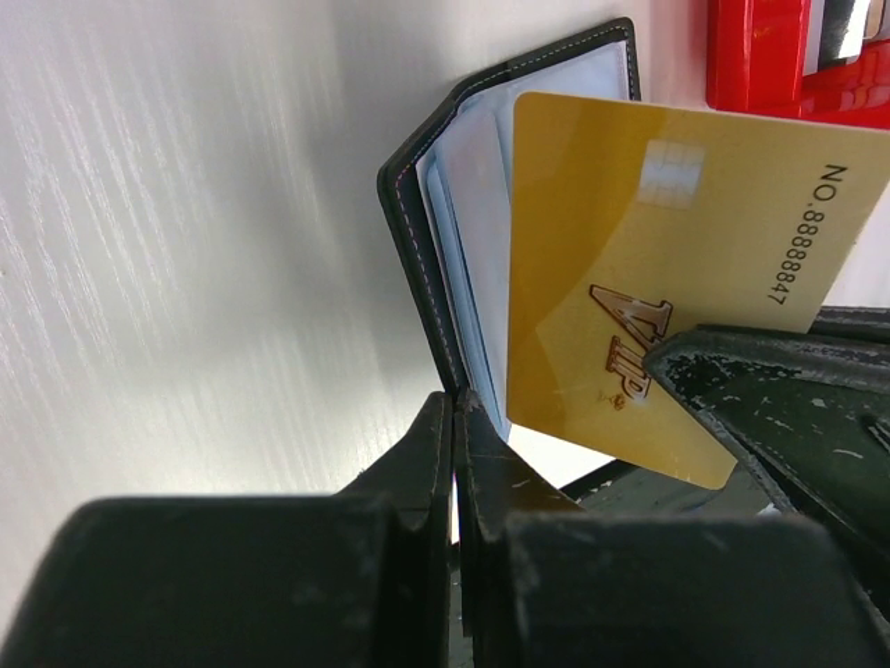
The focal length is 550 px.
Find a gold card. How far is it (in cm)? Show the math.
Pixel: (665, 221)
Opposite edges: (511, 277), (816, 311)
Apparent size = sqrt((816 - 511)^2 + (311 - 277)^2) = 307 px
Physical size: about 5.7 cm
Distance = focal length * physical size / apparent size = 550 * 5.7 / 307 = 10.2 cm
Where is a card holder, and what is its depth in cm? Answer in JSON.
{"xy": [591, 63], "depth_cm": 19.3}
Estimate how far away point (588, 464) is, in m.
0.284
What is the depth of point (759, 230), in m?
0.089
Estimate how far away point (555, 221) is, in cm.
10.7
